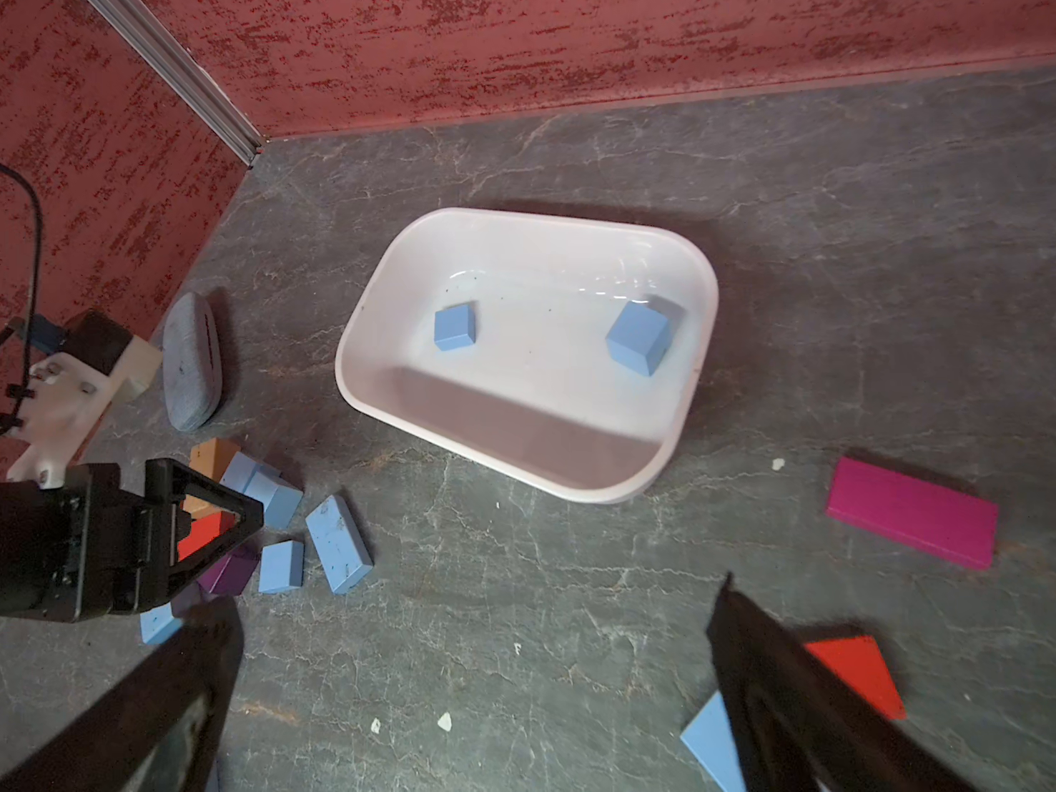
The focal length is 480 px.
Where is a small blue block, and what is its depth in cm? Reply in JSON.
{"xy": [342, 552], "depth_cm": 34.7}
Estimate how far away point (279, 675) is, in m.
0.342
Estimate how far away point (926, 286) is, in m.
0.283
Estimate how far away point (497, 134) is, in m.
0.496
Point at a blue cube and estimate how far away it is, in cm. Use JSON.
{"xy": [456, 322], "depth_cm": 38.8}
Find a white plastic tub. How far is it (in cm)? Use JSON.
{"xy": [528, 400], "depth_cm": 35.1}
